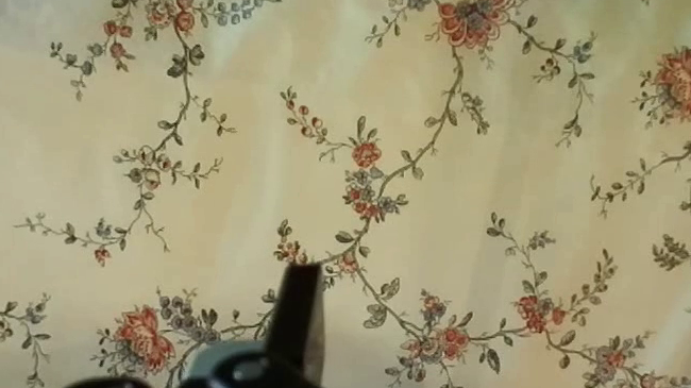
(1) How much distance lies between the spot at column 16, row 95 and the spot at column 0, row 367, point to point, in cm? Just the number.
Solution: 15.4
(2) distance from camera to the spot at column 356, row 40, in cm? Just the number.
Solution: 42.5
(3) Along the viewing direction, how far away is the spot at column 16, row 95, in cm? Just the number.
Solution: 43.1
(4) How far is the spot at column 163, row 184 from me, looking through this camera, in cm? Just the number.
Solution: 43.7
(5) Depth to the spot at column 0, row 367, please. In cm, please. Just the number.
Solution: 45.3
(6) What's the z-distance of the spot at column 621, row 191 from the camera, in cm? Just the number.
Solution: 43.5
(7) Less than 17 centimeters from the camera: is that where the spot at column 214, row 27 is?
Solution: no
